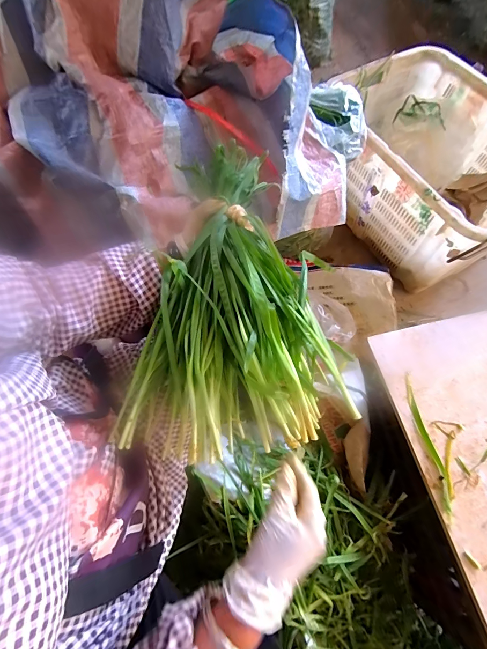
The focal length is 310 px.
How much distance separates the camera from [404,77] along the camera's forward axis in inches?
42.65

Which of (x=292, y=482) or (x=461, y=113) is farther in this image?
(x=461, y=113)

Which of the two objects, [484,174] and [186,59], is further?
[484,174]

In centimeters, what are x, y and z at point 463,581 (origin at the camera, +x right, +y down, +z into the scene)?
(35.2, 41.2, 50.2)

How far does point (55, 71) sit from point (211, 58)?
0.37m

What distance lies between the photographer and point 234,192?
464 mm

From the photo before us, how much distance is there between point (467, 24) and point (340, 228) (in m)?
1.74

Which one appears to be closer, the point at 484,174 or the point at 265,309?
the point at 265,309

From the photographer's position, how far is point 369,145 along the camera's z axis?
872 millimetres

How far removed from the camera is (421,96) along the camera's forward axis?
1.10 metres

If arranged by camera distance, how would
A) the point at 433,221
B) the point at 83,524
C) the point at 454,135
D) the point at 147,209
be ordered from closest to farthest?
the point at 83,524 < the point at 147,209 < the point at 433,221 < the point at 454,135

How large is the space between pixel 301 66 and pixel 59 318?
666mm

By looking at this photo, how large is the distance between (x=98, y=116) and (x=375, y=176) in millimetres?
733

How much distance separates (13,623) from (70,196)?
654 mm

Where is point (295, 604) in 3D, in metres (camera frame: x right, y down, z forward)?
(0.087, 0.468, 0.525)

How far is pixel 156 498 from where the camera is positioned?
414mm

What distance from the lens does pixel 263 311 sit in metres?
0.34

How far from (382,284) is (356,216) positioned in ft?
0.91

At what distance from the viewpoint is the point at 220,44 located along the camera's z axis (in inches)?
29.85

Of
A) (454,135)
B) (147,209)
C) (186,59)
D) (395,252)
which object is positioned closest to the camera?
(147,209)

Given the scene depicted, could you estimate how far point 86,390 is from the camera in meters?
0.43

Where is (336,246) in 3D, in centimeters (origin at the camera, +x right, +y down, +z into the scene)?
(32.2, -27.2, 109.4)

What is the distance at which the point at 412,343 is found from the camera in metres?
0.65
